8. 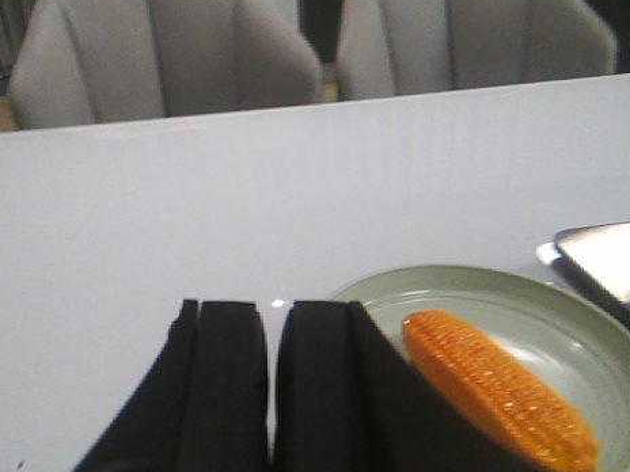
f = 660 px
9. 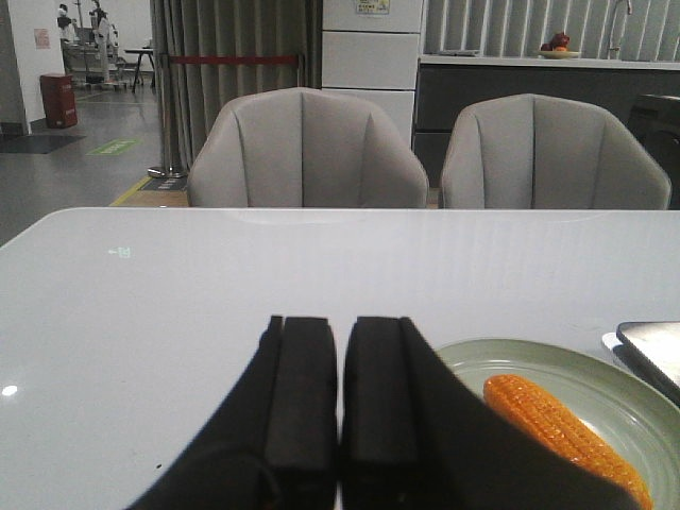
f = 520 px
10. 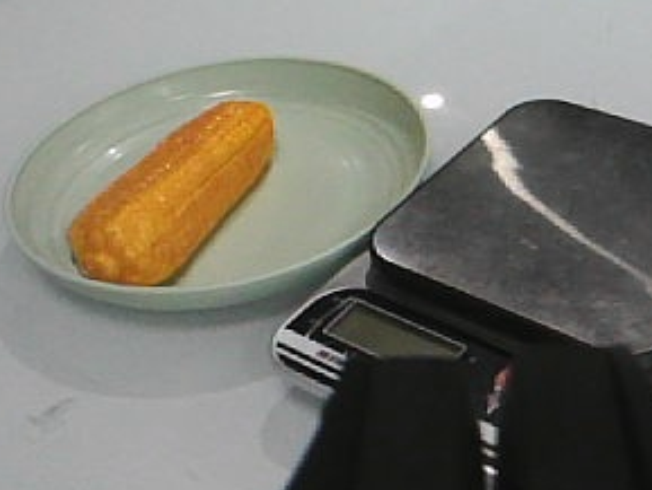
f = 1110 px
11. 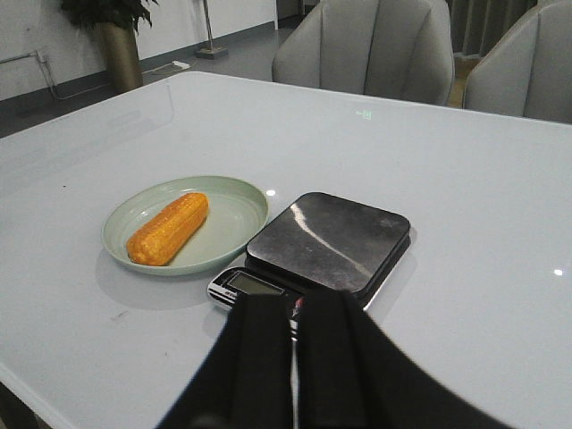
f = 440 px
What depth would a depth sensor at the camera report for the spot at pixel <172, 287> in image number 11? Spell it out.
Forty-seven centimetres.
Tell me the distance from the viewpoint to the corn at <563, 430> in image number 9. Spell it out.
Thirty-two centimetres.
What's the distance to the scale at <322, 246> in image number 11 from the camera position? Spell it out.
Forty-five centimetres.
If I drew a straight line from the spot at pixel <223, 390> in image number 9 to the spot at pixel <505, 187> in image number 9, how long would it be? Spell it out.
Ninety-three centimetres.
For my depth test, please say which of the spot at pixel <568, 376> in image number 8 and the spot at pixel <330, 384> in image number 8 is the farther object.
The spot at pixel <568, 376> in image number 8.
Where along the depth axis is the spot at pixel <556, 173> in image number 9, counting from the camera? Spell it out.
One hundred nineteen centimetres.
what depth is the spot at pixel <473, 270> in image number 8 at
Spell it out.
Forty-eight centimetres.
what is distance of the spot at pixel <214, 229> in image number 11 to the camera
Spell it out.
Fifty-four centimetres.
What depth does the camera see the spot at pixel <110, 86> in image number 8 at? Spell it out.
One hundred eight centimetres.
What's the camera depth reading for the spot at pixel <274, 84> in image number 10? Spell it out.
Sixty-one centimetres.
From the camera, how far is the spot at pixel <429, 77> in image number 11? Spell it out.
One hundred five centimetres.
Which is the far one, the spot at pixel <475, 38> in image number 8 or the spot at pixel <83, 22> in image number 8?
The spot at pixel <475, 38> in image number 8.
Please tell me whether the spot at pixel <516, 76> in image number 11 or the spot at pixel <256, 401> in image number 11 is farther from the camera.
The spot at pixel <516, 76> in image number 11.
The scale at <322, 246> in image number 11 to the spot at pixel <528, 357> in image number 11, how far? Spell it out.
Twenty centimetres.
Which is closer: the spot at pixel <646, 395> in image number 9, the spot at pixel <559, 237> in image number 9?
The spot at pixel <646, 395> in image number 9.
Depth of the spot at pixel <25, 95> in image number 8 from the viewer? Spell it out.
Ninety-five centimetres.
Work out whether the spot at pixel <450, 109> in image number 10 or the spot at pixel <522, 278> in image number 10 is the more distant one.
The spot at pixel <450, 109> in image number 10.
